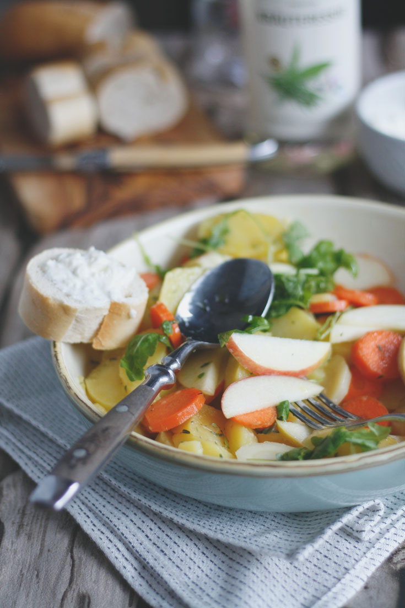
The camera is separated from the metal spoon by 0.528 metres.
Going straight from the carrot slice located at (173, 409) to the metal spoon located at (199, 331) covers 0.071 metres.
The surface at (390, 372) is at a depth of 0.513 metres.
